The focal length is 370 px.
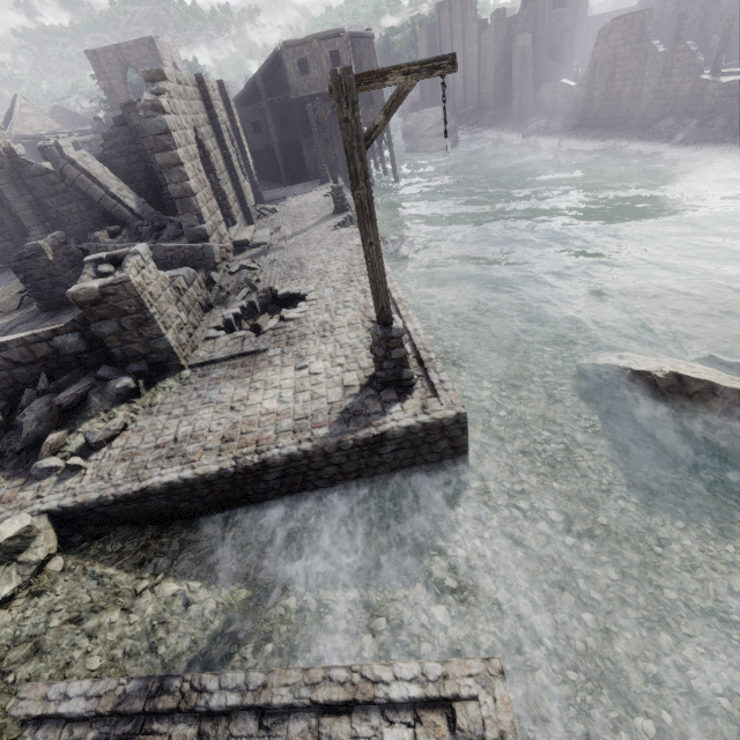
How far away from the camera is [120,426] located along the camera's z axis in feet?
24.2

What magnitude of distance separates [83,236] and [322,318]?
18205mm

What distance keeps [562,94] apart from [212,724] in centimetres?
4675

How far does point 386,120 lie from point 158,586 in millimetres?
7434

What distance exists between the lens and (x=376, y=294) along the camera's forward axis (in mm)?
6145

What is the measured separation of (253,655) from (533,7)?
59042 mm

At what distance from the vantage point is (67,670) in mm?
4719

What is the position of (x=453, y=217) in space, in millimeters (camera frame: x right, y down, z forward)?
(4928, -8938, 21750)

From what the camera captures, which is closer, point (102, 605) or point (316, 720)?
point (316, 720)

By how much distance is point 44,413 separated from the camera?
7258 millimetres

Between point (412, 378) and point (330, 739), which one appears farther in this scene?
point (412, 378)

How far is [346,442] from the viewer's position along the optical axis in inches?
238

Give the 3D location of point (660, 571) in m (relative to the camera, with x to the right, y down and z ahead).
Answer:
(4.33, 3.01, 5.51)

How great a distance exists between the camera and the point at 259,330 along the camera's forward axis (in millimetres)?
11102

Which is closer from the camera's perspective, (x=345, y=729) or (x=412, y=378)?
(x=345, y=729)

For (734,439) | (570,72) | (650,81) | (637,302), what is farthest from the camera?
(570,72)

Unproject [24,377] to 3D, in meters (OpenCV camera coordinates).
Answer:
(-8.14, 0.18, 8.73)

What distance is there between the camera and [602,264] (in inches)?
559

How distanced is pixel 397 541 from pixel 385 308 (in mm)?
3937

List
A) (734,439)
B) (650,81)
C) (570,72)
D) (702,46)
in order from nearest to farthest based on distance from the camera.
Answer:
(734,439), (650,81), (702,46), (570,72)

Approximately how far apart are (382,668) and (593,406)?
6963 mm

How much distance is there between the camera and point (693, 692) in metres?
4.45

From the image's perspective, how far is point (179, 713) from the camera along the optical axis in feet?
13.5
